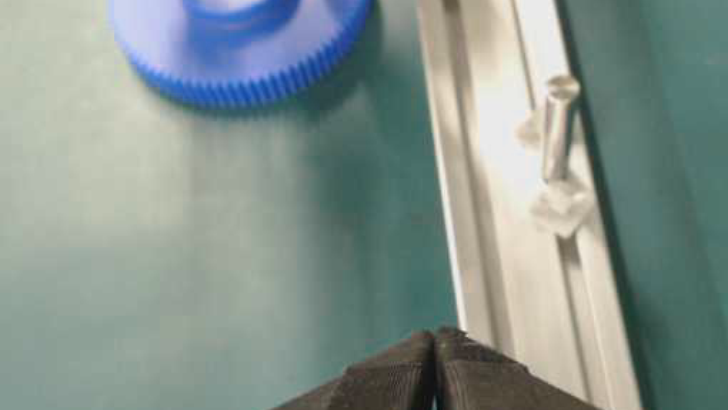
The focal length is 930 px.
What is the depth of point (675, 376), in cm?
35.4
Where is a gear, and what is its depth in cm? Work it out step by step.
Pixel: (236, 30)
Endpoints: (117, 41), (356, 41)
Apparent span = 356 − 117 = 239 px
True span ≈ 10.8 cm
Depth = focal length × true span ÷ apparent span = 930 × 10.8 ÷ 239 = 42.0 cm
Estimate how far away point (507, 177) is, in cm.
36.9
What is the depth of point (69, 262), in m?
0.39
